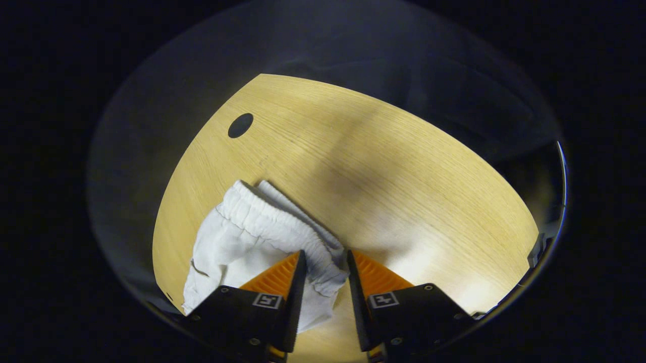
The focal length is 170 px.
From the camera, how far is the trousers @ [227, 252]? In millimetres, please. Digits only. 131
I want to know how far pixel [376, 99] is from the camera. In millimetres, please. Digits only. 179
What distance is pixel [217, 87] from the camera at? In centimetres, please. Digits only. 21.7
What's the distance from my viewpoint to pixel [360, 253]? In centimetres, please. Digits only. 12.1
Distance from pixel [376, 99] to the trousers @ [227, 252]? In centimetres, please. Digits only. 27.4
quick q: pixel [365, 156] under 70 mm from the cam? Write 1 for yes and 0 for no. 0
